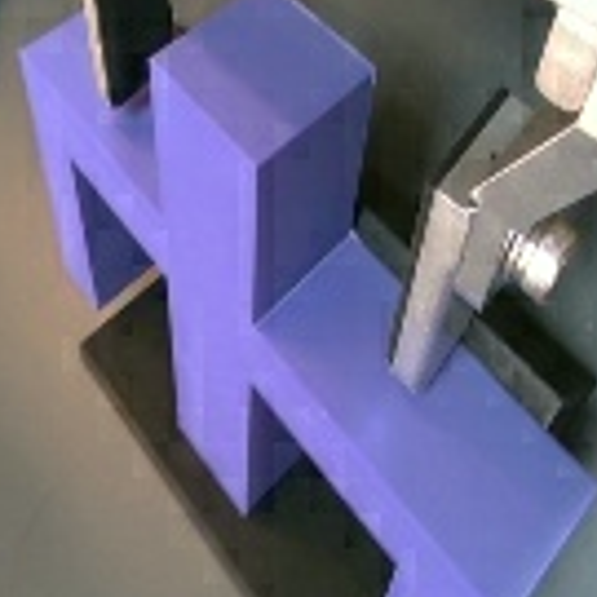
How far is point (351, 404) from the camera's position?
0.135m

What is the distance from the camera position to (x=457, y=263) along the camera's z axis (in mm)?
112

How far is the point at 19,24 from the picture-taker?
289 mm

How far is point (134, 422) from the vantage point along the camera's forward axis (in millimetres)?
204

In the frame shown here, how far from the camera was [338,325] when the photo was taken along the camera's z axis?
0.143 meters

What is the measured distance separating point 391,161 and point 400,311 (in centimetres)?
8.2

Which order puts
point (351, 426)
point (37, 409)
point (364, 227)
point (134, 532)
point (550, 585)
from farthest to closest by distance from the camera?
point (37, 409), point (134, 532), point (550, 585), point (364, 227), point (351, 426)

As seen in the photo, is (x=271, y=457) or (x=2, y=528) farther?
(x=2, y=528)

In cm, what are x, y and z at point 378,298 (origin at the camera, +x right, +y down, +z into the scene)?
(1.6, 0.0, 14.8)

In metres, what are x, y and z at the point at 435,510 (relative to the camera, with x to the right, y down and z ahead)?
(0.024, 0.029, 0.125)

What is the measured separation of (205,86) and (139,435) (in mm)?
104

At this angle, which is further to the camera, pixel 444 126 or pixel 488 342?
pixel 444 126

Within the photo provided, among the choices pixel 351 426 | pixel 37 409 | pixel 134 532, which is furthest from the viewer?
pixel 37 409

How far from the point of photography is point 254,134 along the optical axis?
0.393 ft

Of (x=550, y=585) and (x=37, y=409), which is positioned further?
(x=37, y=409)

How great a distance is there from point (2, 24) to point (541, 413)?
26.0cm

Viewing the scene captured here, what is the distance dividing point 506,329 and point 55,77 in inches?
4.72

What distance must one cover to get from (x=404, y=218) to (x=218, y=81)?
0.086 m

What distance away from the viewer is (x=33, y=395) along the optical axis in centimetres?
28.5

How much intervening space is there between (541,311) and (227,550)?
0.315 ft

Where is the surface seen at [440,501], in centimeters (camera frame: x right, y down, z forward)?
(2.5, 2.8, 12.6)

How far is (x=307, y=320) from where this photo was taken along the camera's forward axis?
5.64 inches

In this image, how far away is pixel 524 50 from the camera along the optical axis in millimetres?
188
